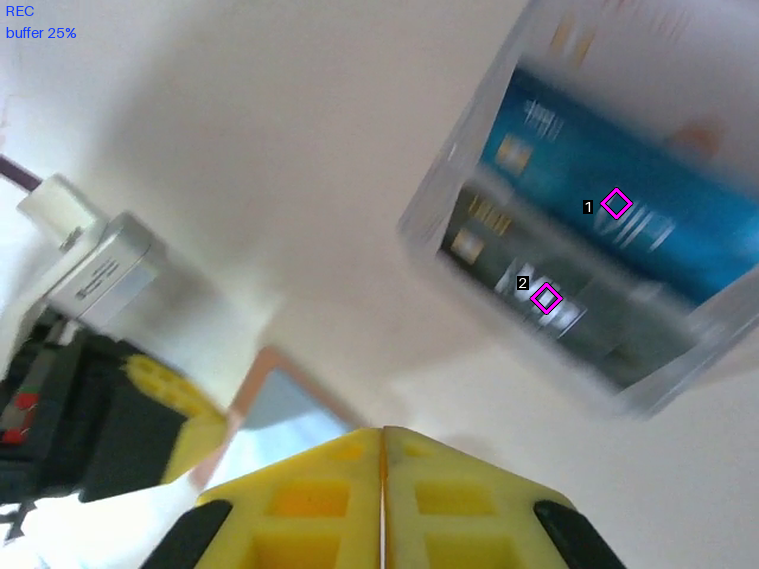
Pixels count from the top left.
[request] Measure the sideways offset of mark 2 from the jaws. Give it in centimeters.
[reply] 6 cm right
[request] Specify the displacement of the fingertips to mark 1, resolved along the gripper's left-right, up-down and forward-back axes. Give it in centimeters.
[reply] 7 cm right / 3 cm up / 7 cm forward
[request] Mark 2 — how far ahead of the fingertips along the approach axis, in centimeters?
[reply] About 8 cm
